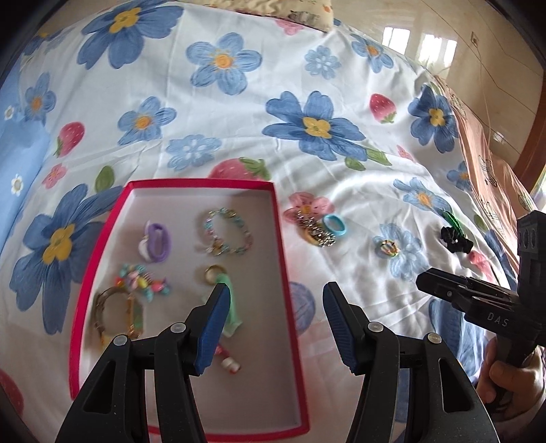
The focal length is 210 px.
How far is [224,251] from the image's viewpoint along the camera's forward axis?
229 millimetres

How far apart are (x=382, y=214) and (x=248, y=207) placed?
224mm

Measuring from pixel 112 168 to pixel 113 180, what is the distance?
0.037 metres

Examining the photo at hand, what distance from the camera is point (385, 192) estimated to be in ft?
1.236

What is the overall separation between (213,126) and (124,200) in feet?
0.917

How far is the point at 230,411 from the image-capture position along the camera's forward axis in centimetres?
12.6

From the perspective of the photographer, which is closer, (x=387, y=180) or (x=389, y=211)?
(x=389, y=211)

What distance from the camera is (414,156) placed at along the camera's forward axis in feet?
1.914

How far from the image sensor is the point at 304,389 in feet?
0.419

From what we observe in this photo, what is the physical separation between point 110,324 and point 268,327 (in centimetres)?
16.3

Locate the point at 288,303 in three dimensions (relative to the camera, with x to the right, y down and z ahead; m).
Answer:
(0.011, 0.063, 0.183)

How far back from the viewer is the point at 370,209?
328mm

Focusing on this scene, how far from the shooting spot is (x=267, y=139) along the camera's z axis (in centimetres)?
42.1

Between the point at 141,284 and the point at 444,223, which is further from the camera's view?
the point at 444,223

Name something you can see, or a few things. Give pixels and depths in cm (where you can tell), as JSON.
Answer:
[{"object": "gold watch", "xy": [118, 315], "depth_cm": 15.6}, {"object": "small multicolour ring", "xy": [387, 246]}, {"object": "purple hair tie", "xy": [157, 242]}, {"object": "flowered bed sheet", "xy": [239, 130], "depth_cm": 42.7}, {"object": "gold ring", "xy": [213, 273]}, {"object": "mint green clip", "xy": [234, 314]}]

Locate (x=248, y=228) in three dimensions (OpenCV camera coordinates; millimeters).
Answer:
(-34, -6, 253)

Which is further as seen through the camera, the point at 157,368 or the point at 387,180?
the point at 387,180

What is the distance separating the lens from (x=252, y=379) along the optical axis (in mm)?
149
